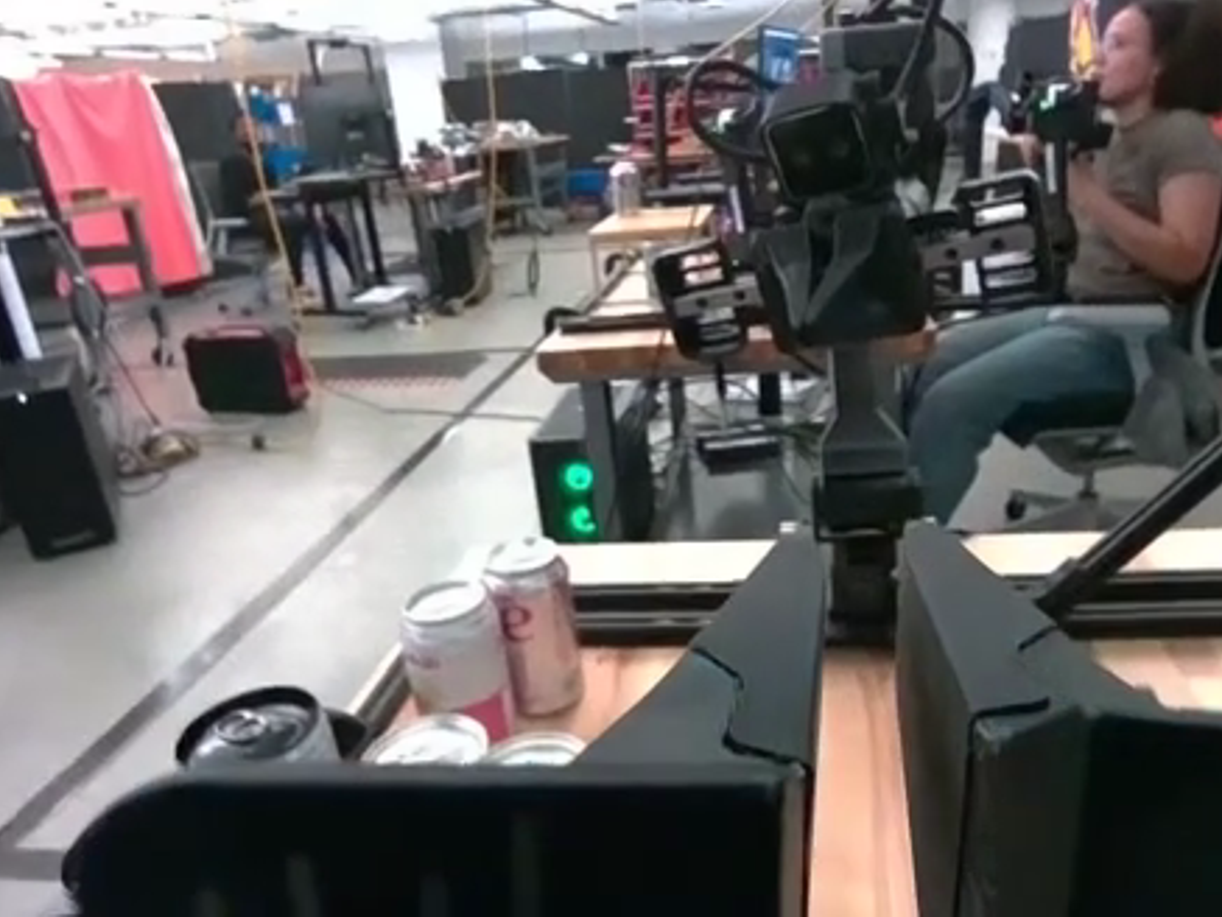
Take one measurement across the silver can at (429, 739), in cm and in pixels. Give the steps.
Actual size ≈ 5.0 cm
Edge pixels: (381, 739), (487, 739)
Apparent size = 487 - 381 = 106 px
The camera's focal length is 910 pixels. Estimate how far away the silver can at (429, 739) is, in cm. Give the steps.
Depth = focal length · actual size / apparent size = 910 · 5.0 / 106 = 42.9 cm
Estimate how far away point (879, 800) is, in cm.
58.0
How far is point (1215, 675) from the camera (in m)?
0.667
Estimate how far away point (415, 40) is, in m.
5.218
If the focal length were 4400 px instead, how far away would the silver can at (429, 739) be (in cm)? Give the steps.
Depth = focal length · actual size / apparent size = 4400 · 5.0 / 106 = 207.5 cm
